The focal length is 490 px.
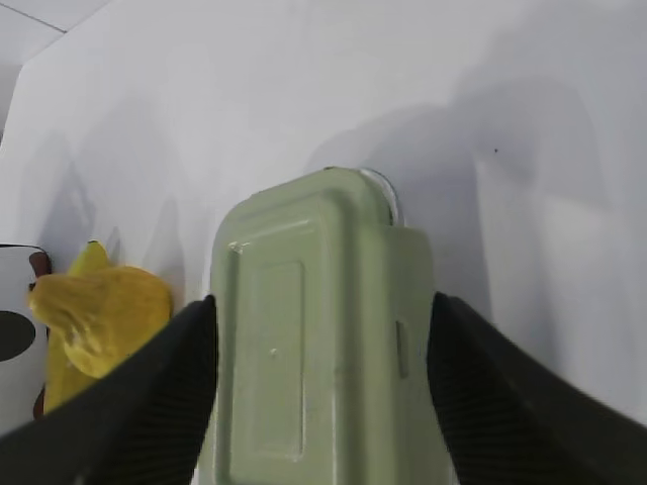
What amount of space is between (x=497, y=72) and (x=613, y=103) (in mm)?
52

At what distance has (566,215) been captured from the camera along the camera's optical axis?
7.33 inches

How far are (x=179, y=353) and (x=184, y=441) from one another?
0.019m

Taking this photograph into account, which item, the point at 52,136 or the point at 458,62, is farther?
the point at 52,136

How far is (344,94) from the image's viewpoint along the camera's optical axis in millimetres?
284

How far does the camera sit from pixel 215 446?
0.201m

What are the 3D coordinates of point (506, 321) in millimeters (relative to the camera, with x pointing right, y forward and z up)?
(70, 193, -38)

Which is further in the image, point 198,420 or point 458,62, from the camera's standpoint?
point 458,62

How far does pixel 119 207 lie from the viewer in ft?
1.474

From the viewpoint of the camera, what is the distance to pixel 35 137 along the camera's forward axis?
0.665 meters

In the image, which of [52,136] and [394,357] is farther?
[52,136]

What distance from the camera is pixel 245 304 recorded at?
0.210m

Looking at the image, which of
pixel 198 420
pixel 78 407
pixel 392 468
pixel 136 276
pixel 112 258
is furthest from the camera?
pixel 112 258

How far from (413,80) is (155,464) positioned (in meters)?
0.216

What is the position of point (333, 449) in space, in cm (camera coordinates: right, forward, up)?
(0.2, 16.2, -7.3)

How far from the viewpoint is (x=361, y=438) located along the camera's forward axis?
0.158 metres

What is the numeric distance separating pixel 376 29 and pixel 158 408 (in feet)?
0.806

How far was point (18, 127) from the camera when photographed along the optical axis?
0.733m

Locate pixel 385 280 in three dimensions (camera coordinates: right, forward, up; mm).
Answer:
(20, 168, -19)

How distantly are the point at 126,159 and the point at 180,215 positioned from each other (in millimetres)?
124

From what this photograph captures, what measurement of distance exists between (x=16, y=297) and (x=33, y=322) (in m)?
0.032

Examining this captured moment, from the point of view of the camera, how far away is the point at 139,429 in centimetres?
7.3

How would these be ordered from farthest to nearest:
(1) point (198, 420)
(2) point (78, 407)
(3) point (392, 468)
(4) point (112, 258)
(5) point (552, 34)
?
1. (4) point (112, 258)
2. (5) point (552, 34)
3. (3) point (392, 468)
4. (1) point (198, 420)
5. (2) point (78, 407)
